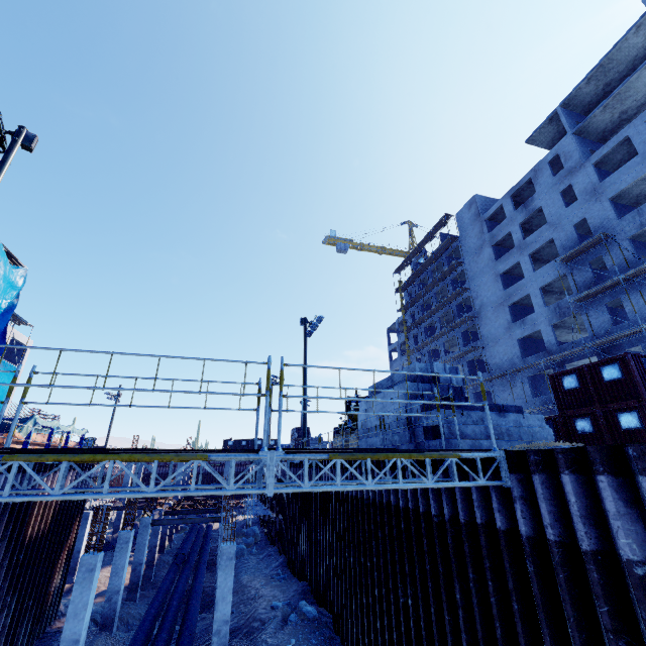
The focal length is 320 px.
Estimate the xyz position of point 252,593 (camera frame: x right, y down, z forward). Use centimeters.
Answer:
(-377, 1450, 1734)

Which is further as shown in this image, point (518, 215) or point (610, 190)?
point (518, 215)

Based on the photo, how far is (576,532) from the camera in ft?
14.4

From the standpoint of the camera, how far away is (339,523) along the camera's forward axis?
42.5 feet

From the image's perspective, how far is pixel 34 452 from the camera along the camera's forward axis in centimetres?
411

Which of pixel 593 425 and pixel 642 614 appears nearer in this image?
pixel 642 614

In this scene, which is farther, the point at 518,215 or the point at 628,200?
the point at 518,215

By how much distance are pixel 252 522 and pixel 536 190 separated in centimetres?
4737

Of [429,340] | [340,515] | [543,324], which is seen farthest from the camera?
[429,340]

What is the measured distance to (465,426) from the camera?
340 inches

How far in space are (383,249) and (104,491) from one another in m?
77.7

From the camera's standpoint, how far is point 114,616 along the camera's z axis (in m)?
15.2

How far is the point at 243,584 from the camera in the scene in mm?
19000

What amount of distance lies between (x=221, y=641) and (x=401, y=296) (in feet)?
160

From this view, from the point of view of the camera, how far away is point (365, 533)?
35.3 ft

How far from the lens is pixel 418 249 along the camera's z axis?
53750mm

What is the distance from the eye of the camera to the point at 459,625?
6.41 metres

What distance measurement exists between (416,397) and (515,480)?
516cm

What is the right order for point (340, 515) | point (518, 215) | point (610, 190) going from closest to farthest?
point (340, 515) → point (610, 190) → point (518, 215)

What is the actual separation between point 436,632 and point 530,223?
39993 millimetres

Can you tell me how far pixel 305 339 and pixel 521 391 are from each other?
23.2 metres

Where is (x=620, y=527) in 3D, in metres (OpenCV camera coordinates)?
(3.60, 2.47, 3.91)

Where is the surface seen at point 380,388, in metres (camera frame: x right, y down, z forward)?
(2.39, 2.73, 13.55)
